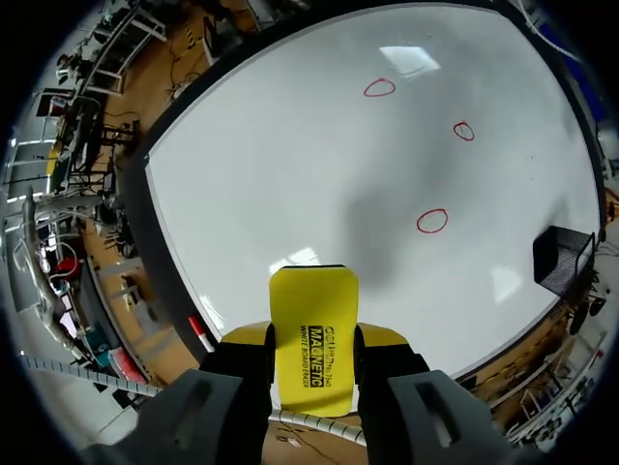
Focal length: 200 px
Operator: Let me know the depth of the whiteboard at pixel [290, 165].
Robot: approx. 21.8 centimeters
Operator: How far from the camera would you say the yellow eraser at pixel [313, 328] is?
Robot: approx. 9.6 centimeters
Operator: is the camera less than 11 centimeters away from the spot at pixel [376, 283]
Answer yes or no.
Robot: no
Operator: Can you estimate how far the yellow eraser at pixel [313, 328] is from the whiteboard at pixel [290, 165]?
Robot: approx. 17.8 centimeters
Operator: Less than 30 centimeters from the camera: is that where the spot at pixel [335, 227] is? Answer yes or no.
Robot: yes
